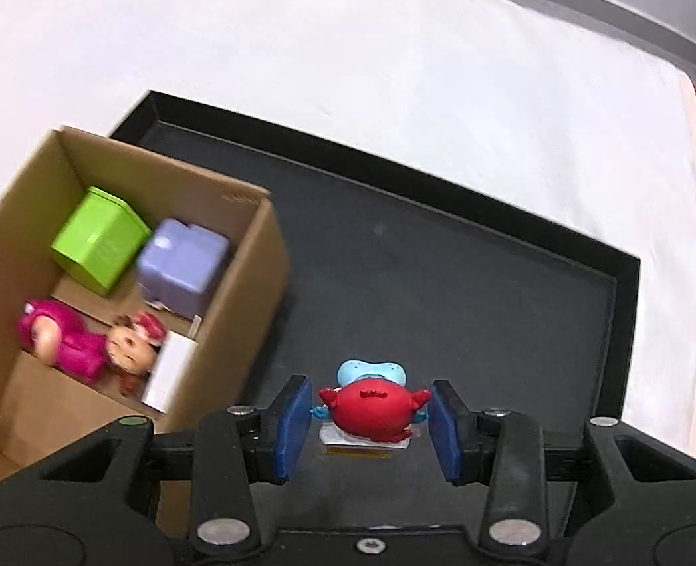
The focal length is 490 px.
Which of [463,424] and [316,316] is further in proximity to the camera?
[316,316]

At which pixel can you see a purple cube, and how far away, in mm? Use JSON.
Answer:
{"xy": [183, 264], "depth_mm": 268}

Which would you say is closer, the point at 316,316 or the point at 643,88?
the point at 316,316

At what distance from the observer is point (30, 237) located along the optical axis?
26.1cm

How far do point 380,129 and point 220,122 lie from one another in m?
0.126

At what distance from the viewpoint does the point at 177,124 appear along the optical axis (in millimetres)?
371

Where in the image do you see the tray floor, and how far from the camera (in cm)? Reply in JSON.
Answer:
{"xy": [423, 310], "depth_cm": 31.8}

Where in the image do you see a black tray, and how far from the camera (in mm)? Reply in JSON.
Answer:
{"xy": [489, 257], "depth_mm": 337}

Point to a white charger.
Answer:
(171, 379)

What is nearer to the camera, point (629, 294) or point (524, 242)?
point (629, 294)

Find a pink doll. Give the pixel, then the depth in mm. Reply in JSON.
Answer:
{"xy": [90, 340], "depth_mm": 268}

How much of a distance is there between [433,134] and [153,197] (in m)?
0.226

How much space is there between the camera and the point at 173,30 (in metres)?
0.428

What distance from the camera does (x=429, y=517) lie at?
0.263 m

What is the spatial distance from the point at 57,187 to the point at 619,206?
0.415 meters

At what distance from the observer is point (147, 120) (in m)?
0.363

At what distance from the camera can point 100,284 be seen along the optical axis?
0.277 metres

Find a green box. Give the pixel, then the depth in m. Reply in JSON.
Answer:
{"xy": [100, 241], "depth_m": 0.269}

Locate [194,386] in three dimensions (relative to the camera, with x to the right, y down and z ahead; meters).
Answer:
(-0.067, 0.045, 0.206)

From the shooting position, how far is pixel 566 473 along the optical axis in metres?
0.087

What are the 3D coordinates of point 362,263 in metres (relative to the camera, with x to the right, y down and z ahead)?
(0.010, -0.013, 0.330)

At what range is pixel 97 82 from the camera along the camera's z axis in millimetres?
394

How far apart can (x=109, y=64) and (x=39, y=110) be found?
81mm
